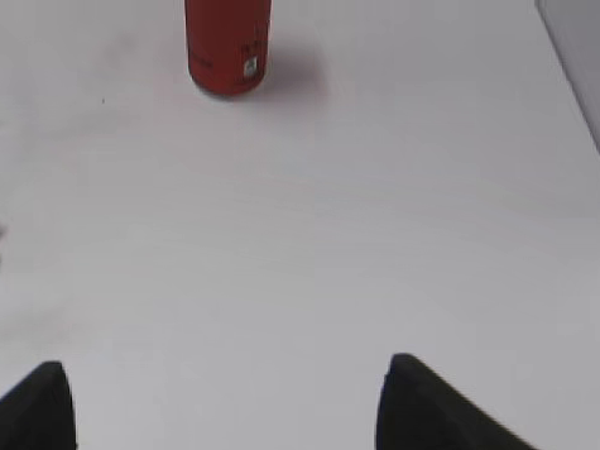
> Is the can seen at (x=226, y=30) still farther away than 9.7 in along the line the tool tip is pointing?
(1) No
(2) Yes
(2)
